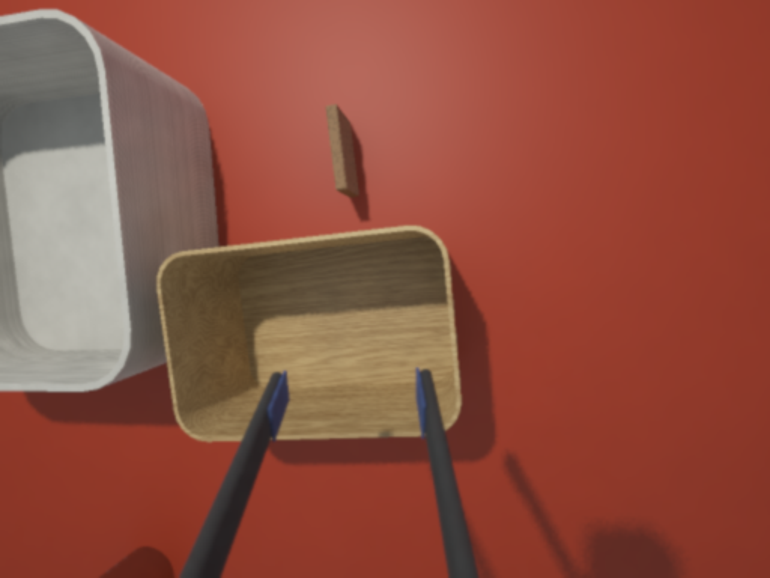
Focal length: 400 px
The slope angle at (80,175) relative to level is 0°.
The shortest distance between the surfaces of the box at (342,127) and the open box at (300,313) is 3.1 cm.
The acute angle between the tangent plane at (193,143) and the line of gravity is 0°.
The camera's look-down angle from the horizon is 79°.
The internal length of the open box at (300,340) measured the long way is 15.7 cm.
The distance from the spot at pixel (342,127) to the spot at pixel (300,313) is 13.5 cm.
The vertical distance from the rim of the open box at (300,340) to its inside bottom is 8.4 cm.
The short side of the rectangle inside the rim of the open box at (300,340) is 10.3 cm.
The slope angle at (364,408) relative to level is 90°.
